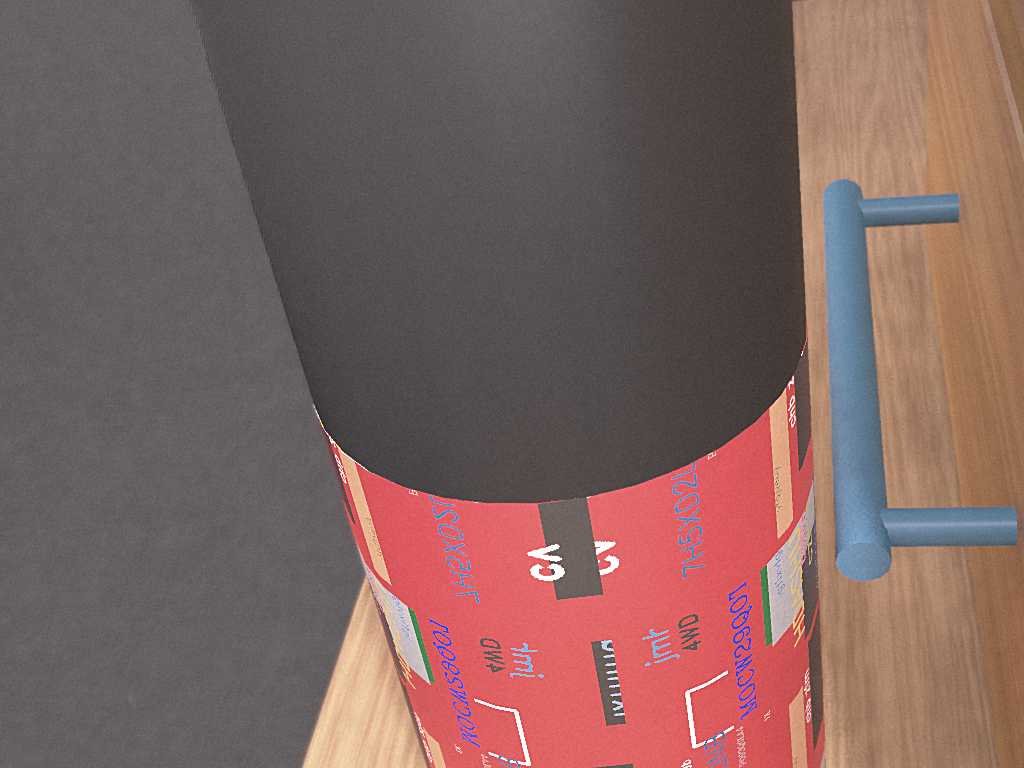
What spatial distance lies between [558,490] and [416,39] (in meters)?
0.07

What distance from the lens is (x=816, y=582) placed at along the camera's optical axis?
27.1 cm

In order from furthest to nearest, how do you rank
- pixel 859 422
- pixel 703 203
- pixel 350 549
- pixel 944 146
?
pixel 350 549 > pixel 944 146 > pixel 859 422 > pixel 703 203

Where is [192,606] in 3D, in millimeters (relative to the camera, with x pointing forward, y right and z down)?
(1661, -376, 262)

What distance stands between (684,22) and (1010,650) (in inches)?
7.04

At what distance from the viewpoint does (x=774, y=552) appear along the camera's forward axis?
24.3 centimetres

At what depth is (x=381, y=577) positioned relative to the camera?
25.1cm

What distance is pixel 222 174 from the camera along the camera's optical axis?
2.55 m

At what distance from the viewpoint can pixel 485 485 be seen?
21.5 centimetres

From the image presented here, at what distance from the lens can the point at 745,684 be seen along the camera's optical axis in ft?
0.83

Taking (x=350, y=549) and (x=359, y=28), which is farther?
(x=350, y=549)

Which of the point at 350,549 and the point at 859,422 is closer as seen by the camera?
the point at 859,422

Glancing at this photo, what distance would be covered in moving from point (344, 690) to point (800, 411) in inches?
8.09

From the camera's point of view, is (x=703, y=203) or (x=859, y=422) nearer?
(x=703, y=203)

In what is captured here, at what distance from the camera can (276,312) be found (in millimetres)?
2150

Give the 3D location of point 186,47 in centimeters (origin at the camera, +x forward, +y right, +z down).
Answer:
(307.6, -71.0, -73.4)

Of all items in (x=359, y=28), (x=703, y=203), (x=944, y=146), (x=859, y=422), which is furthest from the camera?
(x=944, y=146)

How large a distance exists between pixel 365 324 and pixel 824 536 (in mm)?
247

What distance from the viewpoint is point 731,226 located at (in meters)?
0.20

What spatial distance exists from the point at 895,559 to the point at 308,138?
0.890ft

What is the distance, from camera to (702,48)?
18.2cm

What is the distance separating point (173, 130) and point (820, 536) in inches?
98.40

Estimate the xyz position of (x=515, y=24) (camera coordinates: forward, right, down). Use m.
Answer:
(0.170, 0.000, -0.043)
